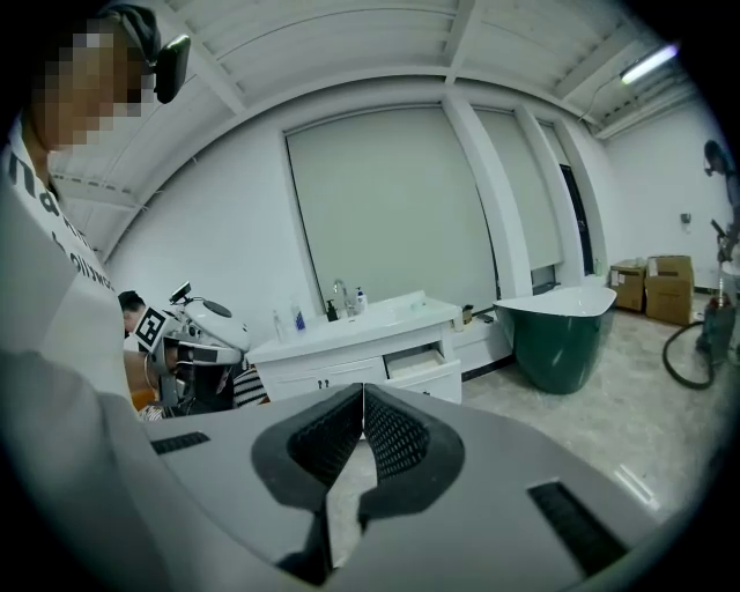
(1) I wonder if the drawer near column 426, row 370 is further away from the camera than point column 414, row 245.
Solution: no
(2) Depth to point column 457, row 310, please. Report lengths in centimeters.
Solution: 69.3cm
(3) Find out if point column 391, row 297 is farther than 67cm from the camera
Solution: yes
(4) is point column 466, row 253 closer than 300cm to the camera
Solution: yes
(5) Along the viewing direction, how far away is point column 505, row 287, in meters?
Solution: 1.289m
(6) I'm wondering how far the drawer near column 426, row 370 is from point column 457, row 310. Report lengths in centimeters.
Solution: 28.9cm
